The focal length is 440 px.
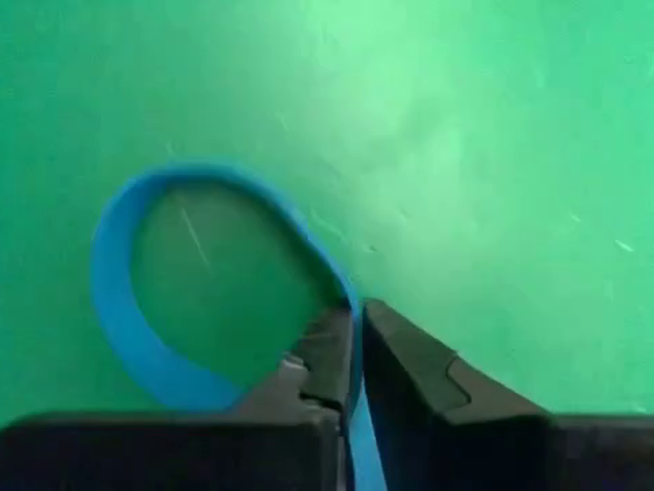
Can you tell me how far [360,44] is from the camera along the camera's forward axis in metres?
0.11

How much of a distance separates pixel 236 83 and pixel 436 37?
0.05 m

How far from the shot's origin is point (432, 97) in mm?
111

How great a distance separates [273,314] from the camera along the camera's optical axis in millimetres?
109

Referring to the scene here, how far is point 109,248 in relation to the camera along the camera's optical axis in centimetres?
10.3

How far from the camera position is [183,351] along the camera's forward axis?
108 millimetres

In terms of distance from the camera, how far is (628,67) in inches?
4.54

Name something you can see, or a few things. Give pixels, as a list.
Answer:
- blue band (154, 295)

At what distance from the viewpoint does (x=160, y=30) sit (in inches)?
4.15

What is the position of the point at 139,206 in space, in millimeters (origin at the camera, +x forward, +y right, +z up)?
(105, -45, 9)

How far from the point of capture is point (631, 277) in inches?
4.62

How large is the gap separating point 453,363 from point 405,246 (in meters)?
0.05

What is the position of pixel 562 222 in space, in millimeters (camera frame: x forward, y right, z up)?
(115, 61, 6)

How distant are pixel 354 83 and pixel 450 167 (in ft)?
0.10
